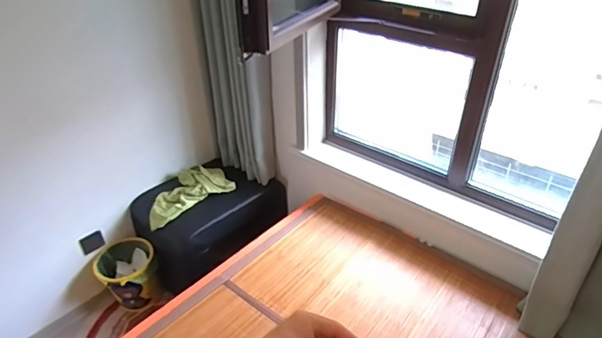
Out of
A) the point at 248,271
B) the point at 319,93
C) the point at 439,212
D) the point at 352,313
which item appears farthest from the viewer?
the point at 319,93

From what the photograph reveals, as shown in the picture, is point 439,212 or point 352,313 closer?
point 352,313

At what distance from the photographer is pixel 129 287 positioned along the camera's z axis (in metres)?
1.833

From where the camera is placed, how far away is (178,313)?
1.319 m

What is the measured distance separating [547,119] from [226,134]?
153.4cm

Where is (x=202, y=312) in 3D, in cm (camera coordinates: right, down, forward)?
(-30.7, 45.5, 133.0)

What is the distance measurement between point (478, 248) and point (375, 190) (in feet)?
1.690

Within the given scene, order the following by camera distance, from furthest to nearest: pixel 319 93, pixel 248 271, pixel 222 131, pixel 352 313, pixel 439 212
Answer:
pixel 222 131
pixel 319 93
pixel 439 212
pixel 248 271
pixel 352 313

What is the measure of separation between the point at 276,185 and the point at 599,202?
135.3 centimetres

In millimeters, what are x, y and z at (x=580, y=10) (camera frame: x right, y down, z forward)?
(1141, -647, 1630)

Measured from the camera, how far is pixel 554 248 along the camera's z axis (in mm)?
1143

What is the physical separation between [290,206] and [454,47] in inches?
43.14

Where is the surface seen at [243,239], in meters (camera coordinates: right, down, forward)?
(-0.242, 0.303, 1.800)

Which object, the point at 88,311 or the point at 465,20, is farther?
the point at 88,311

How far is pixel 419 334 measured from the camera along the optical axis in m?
1.262

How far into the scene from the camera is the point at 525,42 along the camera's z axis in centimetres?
175.5

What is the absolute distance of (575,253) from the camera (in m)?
1.105

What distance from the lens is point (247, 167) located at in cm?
204.5

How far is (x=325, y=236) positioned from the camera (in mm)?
1631

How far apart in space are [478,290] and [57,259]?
1.668m

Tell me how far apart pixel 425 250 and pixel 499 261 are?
270mm

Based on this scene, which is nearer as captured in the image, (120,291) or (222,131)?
(120,291)

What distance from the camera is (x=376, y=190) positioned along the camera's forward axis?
1.878 m
